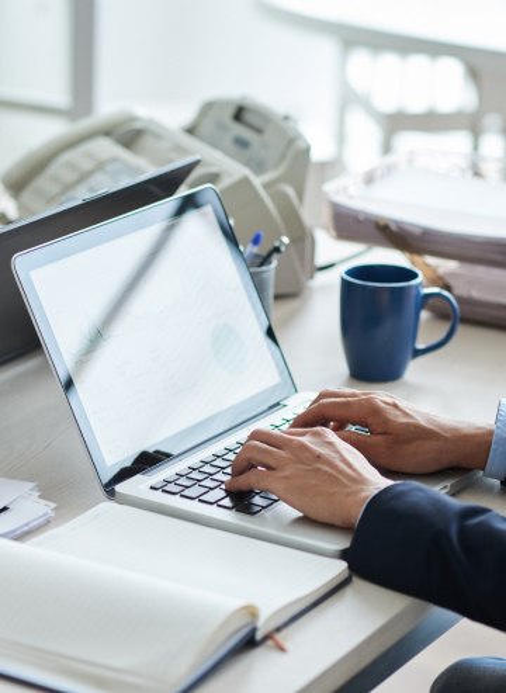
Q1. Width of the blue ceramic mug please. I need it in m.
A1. 0.12 m.

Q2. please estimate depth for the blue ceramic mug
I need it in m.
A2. 1.35 m.

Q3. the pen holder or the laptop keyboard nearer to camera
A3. The laptop keyboard.

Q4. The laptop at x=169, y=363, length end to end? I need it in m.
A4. 0.32 m.

